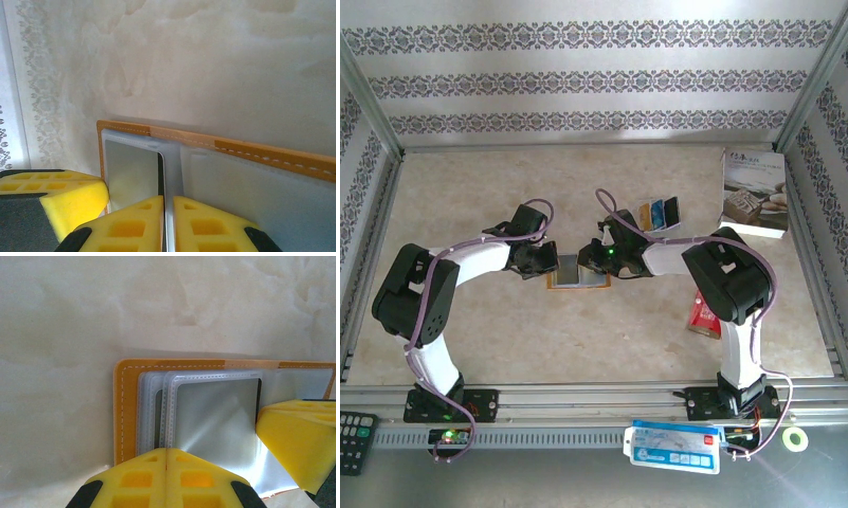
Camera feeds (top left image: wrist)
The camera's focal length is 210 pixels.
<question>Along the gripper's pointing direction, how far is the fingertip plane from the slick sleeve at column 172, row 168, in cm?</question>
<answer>About 0.8 centimetres</answer>
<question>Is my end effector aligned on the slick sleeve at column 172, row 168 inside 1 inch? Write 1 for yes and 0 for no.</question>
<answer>1</answer>
